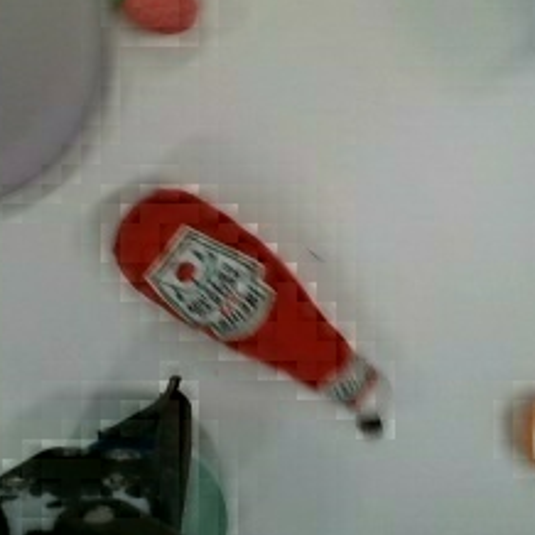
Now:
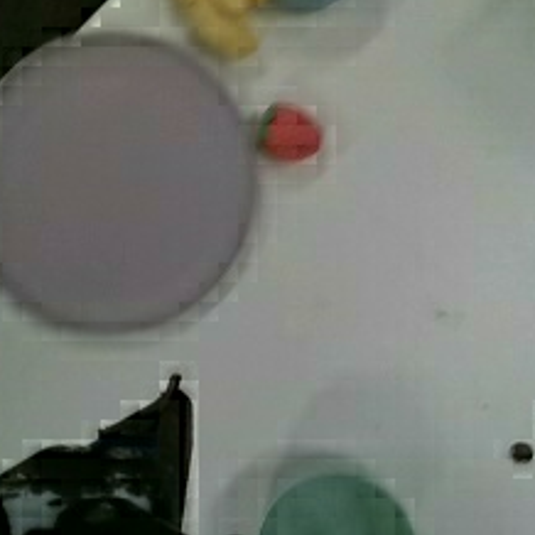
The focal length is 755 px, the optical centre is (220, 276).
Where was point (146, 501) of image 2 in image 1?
on the gripper
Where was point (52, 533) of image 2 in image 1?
on the gripper
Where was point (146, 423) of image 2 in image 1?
on the gripper
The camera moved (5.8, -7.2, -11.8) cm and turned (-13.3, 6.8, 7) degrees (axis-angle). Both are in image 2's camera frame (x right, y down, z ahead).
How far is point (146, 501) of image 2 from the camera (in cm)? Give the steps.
In image 1: it moves with the camera, so can't triangulate
Estimated depth ~ 11.0 cm
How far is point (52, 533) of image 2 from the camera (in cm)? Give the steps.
In image 1: it moves with the camera, so can't triangulate
Estimated depth ~ 10.5 cm
